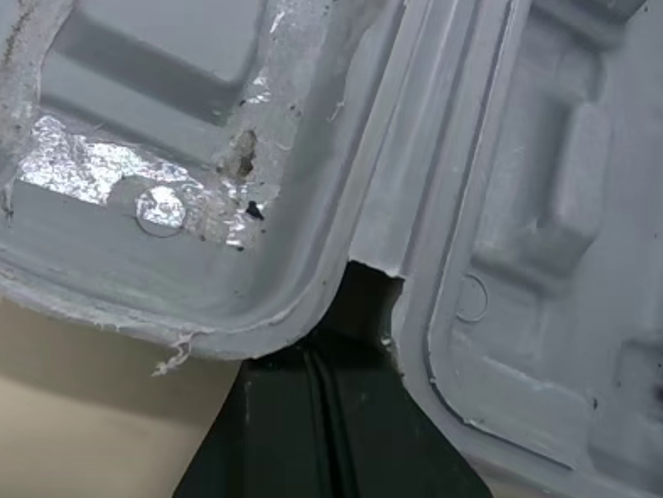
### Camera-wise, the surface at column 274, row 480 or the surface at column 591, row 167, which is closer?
the surface at column 274, row 480

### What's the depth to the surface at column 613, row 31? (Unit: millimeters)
approx. 135 millimetres

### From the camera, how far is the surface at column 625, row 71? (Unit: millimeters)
approx. 137 millimetres

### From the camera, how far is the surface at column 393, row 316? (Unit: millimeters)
approx. 84 millimetres

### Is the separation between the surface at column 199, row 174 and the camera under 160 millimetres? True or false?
true

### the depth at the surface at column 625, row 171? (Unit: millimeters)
approx. 131 millimetres

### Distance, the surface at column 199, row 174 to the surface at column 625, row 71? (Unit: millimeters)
approx. 87 millimetres

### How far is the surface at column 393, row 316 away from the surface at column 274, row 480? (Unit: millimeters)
approx. 30 millimetres

